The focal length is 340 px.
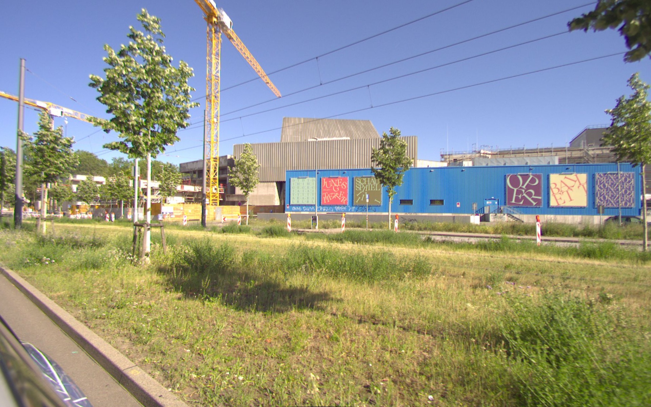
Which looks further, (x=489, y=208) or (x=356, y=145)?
(x=356, y=145)

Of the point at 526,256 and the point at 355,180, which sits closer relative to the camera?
the point at 526,256

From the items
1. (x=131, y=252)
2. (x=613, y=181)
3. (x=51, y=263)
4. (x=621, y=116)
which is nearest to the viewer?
(x=51, y=263)

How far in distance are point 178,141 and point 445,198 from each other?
46.1 meters

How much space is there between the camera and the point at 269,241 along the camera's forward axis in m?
16.8

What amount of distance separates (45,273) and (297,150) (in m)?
70.5

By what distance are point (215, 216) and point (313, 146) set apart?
27432 millimetres

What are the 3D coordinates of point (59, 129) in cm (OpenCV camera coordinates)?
(-1217, -329, 1579)

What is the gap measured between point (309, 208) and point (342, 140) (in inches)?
1109

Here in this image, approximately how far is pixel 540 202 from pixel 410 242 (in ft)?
133

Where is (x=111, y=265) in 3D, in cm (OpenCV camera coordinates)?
(-500, 147, 810)

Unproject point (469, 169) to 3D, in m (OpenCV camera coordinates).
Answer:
(21.49, -4.59, 48.75)

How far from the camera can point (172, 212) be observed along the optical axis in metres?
53.8

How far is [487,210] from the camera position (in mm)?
46432

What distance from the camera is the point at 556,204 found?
45649mm

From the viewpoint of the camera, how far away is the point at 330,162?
245 feet

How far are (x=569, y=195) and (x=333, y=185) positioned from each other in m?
32.4

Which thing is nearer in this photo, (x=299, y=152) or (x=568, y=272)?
(x=568, y=272)

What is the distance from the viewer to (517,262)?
31.2ft

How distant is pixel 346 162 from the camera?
73638mm

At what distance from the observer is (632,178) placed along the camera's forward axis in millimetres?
43450

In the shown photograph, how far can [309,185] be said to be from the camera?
181 feet

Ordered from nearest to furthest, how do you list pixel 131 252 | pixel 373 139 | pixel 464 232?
pixel 131 252
pixel 464 232
pixel 373 139
